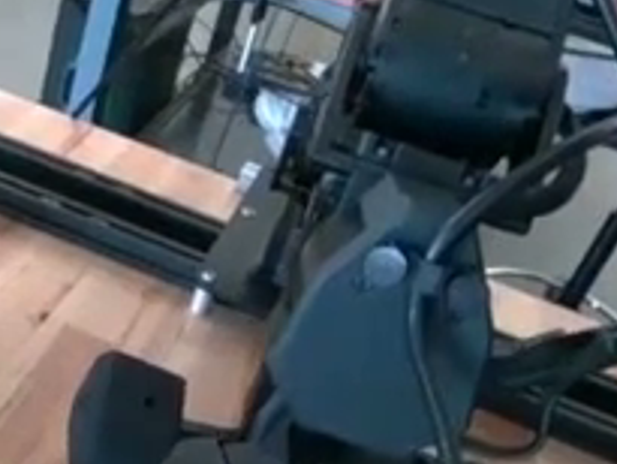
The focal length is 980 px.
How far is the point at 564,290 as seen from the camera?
8.190ft

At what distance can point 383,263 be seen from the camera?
0.288m

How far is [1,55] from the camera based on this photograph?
298.0cm

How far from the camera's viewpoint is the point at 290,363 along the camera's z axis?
0.293 meters

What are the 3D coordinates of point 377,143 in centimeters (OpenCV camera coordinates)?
(2.2, -3.0, 35.0)

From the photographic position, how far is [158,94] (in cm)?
236.5

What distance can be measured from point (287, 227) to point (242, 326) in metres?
0.077

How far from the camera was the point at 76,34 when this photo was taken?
7.049 ft

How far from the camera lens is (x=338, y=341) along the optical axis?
292 millimetres

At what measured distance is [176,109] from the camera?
2641 millimetres

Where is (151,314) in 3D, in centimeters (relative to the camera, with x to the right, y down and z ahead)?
(-10.2, 5.3, 62.3)

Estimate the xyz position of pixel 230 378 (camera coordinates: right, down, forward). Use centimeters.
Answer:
(-4.9, 8.9, 59.2)

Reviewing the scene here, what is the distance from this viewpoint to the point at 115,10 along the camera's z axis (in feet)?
5.532
